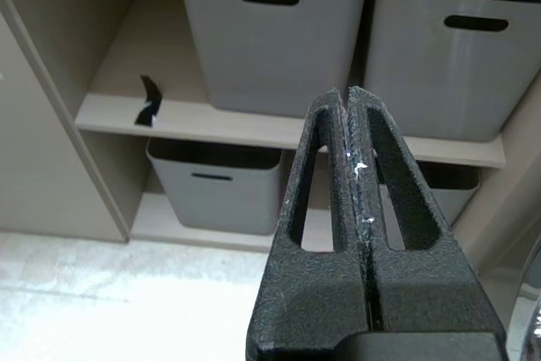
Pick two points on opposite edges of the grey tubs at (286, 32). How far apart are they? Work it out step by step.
True size: about 24.4 cm
Opposite edges: (189, 24), (356, 38)
Size in the image = sqrt((356 - 189)^2 + (38 - 24)^2) = 168 px
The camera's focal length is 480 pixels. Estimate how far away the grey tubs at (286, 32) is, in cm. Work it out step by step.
Depth = focal length * true size / size in the image = 480 * 24.4 / 168 = 69.7 cm
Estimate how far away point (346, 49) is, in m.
0.718
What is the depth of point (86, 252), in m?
1.151
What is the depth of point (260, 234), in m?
1.173
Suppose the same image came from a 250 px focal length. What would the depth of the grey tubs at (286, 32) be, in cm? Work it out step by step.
Depth = focal length * true size / size in the image = 250 * 24.4 / 168 = 36.3 cm
